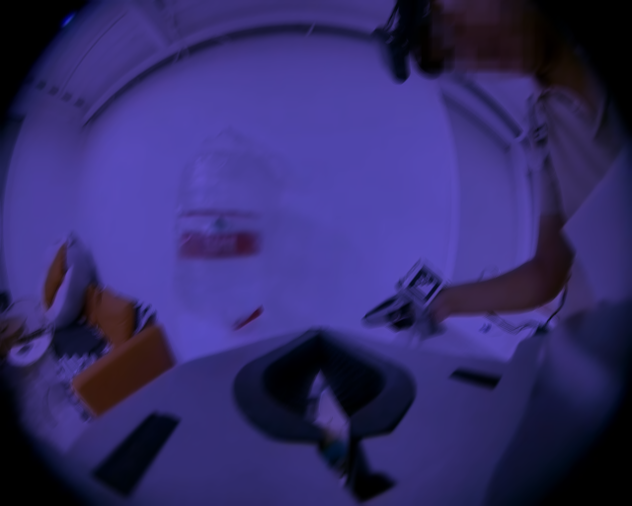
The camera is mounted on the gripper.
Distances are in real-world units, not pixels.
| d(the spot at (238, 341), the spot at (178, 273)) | 23.7 cm |
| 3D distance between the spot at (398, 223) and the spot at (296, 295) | 61.8 cm |
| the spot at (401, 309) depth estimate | 28.1 cm |
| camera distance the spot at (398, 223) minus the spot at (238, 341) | 33.7 cm |
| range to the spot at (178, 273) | 27.9 cm |
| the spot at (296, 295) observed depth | 69.9 cm |
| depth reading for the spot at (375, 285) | 71.6 cm |
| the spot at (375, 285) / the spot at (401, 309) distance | 45.2 cm |
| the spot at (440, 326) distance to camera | 24.7 cm |
